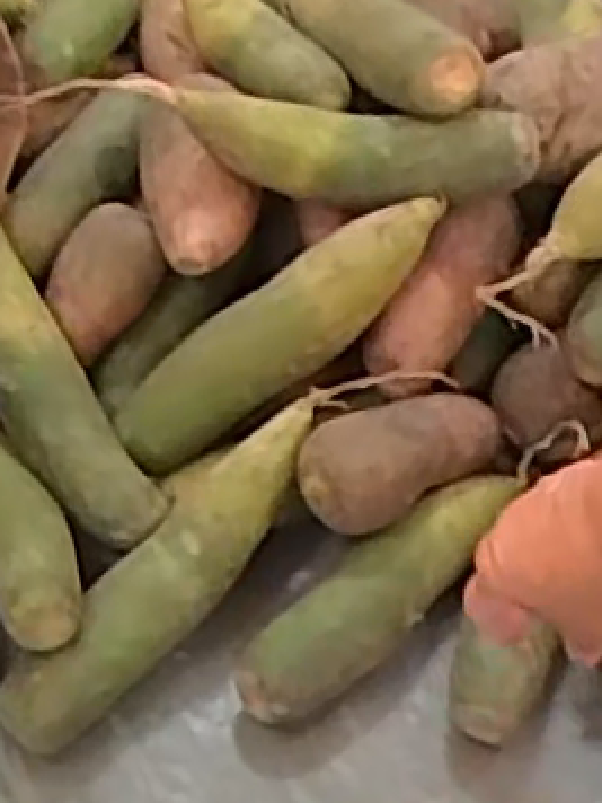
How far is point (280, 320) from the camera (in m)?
0.73
